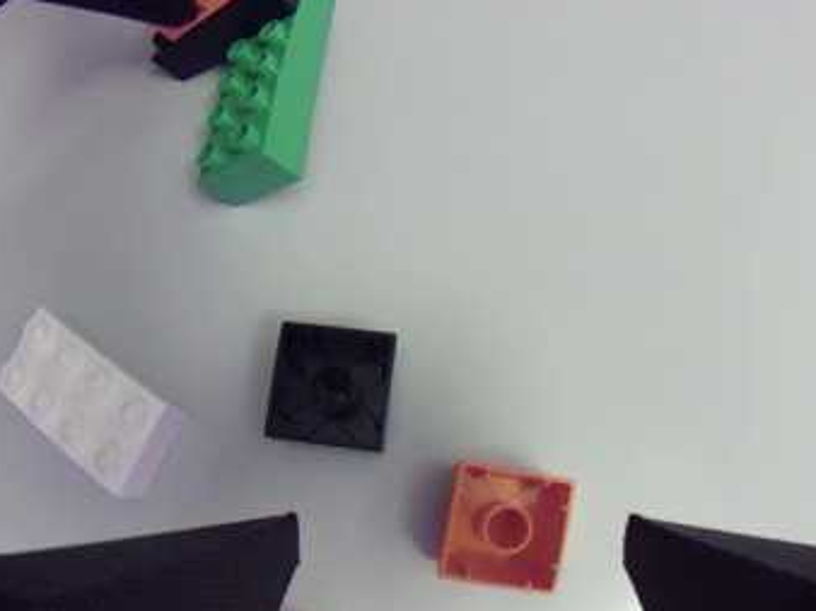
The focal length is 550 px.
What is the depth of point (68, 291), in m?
0.157
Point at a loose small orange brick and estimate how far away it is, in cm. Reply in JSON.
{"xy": [510, 525], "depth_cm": 14.5}
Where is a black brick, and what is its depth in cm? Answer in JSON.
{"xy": [331, 385], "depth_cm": 14.3}
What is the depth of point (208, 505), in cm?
15.2
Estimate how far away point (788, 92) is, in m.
0.213
